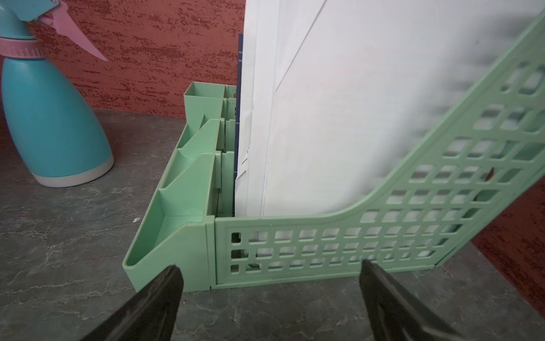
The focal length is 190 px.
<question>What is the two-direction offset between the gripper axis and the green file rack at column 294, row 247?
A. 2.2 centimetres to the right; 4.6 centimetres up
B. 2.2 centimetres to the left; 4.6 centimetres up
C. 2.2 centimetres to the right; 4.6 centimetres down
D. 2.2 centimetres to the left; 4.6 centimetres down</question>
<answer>C.</answer>
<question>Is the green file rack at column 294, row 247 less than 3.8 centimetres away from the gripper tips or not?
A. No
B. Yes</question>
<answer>A.</answer>
